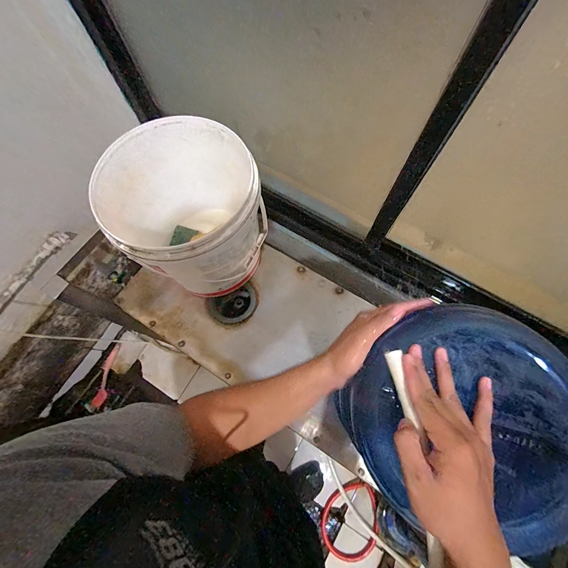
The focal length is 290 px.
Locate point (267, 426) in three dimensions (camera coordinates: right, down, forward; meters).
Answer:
(-0.022, 0.191, 0.387)

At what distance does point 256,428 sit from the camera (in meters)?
0.385

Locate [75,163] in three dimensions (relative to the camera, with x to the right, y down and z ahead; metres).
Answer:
(-0.764, -0.443, 1.058)

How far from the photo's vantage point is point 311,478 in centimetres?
122.1

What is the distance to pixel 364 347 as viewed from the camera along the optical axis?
1.158 ft

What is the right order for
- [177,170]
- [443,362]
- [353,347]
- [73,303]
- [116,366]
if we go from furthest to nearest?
[116,366]
[73,303]
[177,170]
[353,347]
[443,362]

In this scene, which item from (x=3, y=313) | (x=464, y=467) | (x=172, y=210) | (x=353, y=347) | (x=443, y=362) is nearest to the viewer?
(x=464, y=467)

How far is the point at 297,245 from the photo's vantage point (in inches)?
34.24

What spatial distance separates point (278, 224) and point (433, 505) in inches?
28.34

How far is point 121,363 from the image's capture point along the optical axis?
4.555ft

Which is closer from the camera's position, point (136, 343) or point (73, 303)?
point (73, 303)

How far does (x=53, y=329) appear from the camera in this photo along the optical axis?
1029 mm

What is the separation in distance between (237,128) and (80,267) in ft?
2.579

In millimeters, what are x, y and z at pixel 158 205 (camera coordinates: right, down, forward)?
(-303, -189, 695)

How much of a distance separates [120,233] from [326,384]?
57.7 centimetres

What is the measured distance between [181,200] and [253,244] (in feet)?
0.776

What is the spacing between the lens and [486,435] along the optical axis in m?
0.292

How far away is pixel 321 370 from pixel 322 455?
1082 millimetres

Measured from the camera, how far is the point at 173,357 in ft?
4.611

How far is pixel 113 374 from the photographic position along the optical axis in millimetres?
1391

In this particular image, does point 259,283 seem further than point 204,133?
Yes

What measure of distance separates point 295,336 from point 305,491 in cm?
85.7

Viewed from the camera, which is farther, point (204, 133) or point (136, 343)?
point (136, 343)
